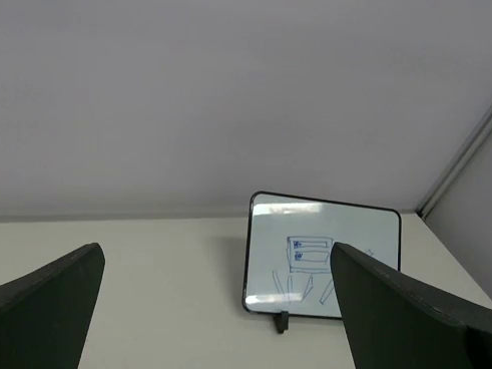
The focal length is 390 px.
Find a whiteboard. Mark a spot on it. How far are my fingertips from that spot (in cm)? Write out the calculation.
Where the fingertips would meet: at (215, 252), depth ≈ 14.9 cm
Whiteboard: at (294, 231), depth ≈ 68.8 cm
Forward = object depth - fingertip depth = 68.8 - 14.9 = 53.9 cm
Right of the fingertips ≈ 13.2 cm
Down from the fingertips ≈ 2.5 cm
Total distance = sqrt(forward^2 + right^2 + down^2) = sqrt(53.9^2 + 13.2^2 + 2.5^2) = 55.5 cm
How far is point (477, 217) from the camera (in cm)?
95.2
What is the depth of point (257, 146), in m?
0.778
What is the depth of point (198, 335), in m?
0.630
